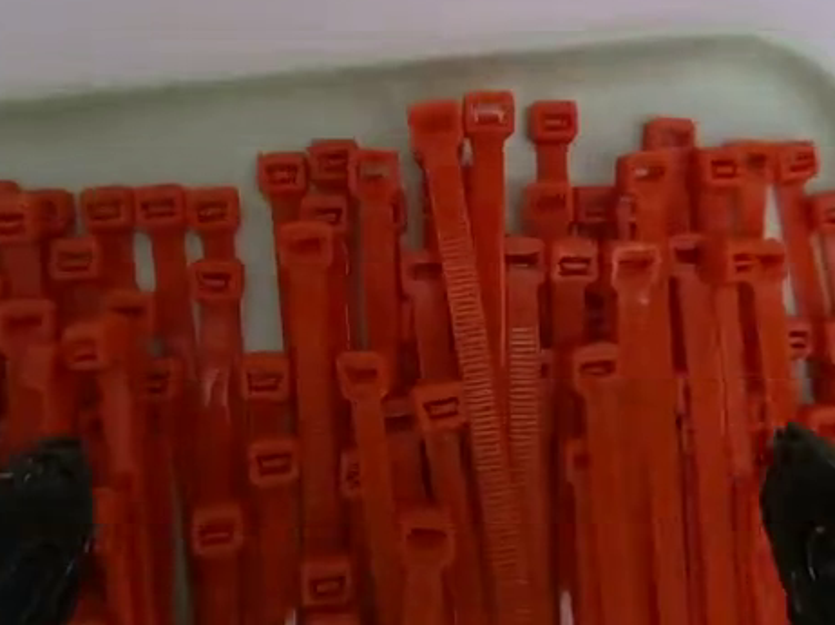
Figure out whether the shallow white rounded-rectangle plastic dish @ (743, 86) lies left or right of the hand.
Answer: right
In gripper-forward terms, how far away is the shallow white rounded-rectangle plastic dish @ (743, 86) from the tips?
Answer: 2.9 inches
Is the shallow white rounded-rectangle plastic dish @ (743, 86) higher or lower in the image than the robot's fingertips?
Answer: higher
